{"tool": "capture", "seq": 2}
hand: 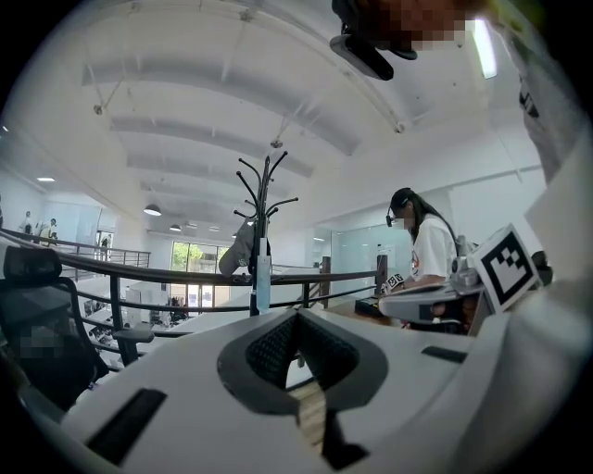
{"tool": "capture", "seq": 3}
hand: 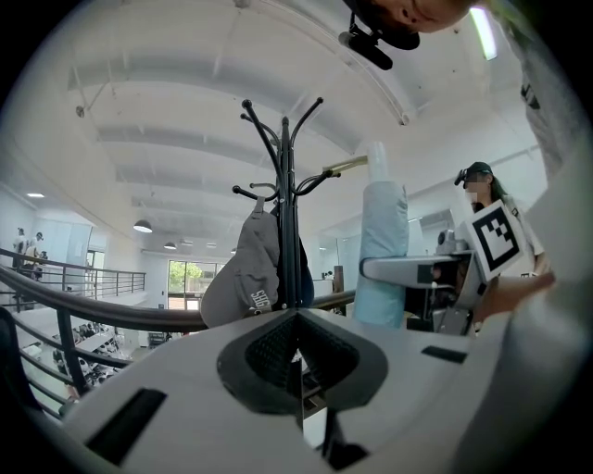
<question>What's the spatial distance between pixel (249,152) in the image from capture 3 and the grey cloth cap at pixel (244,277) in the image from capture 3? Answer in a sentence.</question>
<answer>It comes to 3.50 m.</answer>
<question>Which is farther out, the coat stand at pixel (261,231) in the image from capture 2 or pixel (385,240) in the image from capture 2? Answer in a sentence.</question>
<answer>Pixel (385,240) in the image from capture 2 is the more distant one.</answer>
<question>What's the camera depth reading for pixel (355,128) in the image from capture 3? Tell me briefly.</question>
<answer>Maybe 2.16 m.</answer>
